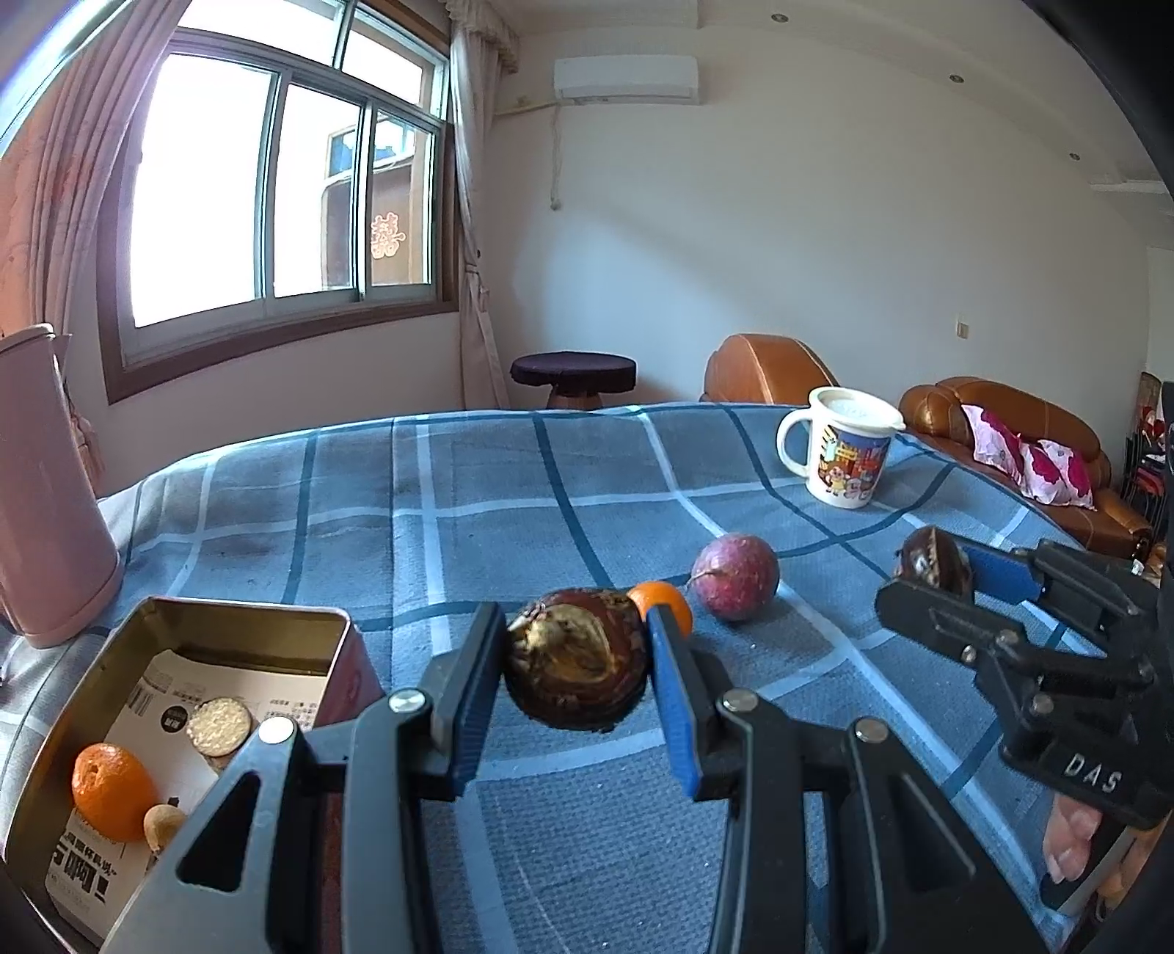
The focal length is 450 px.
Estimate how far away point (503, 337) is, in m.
2.483
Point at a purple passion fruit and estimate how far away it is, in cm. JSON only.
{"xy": [736, 577], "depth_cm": 22.5}
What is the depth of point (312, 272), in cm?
127.1
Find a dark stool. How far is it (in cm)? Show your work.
Location: (573, 371)
Opposite edges: (511, 377), (636, 383)
Size in the image = sqrt((636 - 511)^2 + (383 - 377)^2) = 125 px
Physical size: about 57.9 cm
Distance from the camera = focal length * physical size / size in the image = 450 * 57.9 / 125 = 208.4 cm
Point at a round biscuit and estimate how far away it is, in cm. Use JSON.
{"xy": [219, 727], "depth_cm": 12.2}
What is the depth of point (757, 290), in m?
2.076
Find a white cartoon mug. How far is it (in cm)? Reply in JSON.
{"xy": [844, 456], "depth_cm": 35.4}
